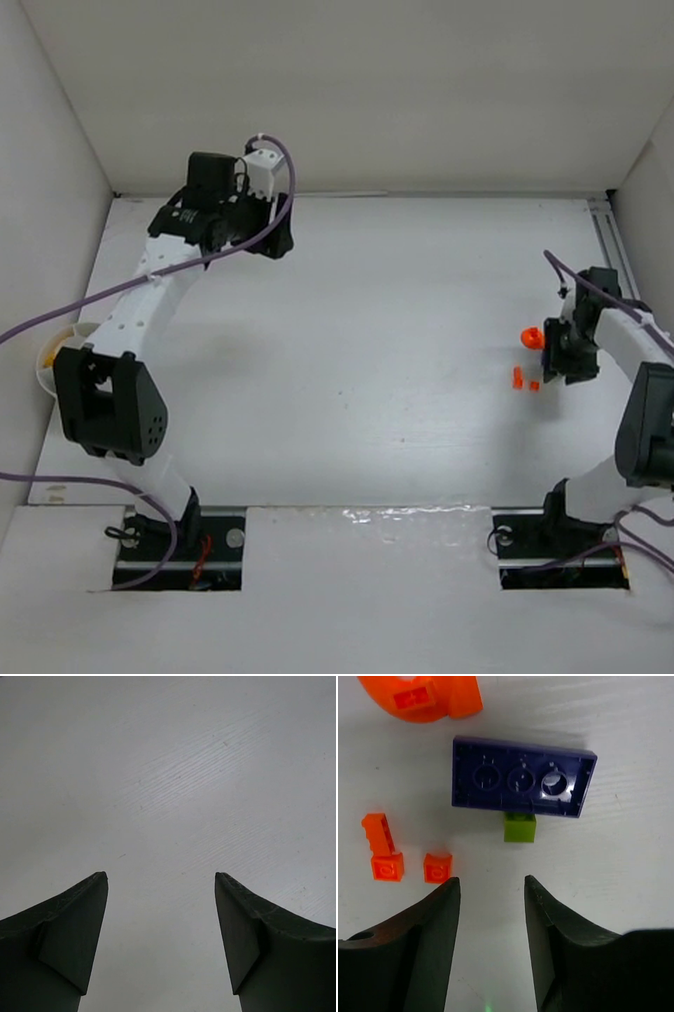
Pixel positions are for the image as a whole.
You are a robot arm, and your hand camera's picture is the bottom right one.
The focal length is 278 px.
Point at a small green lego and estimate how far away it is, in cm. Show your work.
Position in the image: (520, 826)
Endpoints: (504, 827), (535, 827)
Size in the image = 535 − 504 = 31 px
True size ≈ 1.6 cm
Distance from the camera = focal length × true size / size in the image = 278 × 1.6 / 31 = 14.3 cm
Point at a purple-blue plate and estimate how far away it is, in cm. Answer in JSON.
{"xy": [521, 776], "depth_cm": 12.6}
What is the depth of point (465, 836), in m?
0.158
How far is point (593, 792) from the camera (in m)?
0.144
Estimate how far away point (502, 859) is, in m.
0.168
